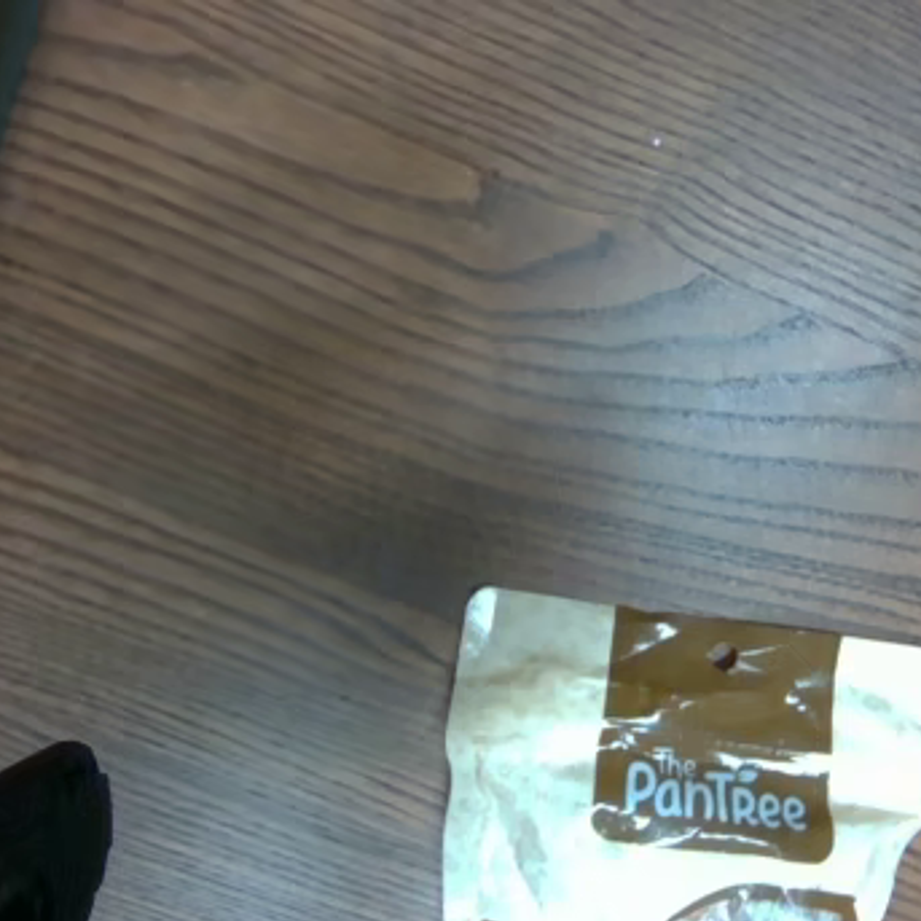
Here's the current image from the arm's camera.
Straight-line range from the fingertips to the bag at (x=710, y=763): 18.8 centimeters.
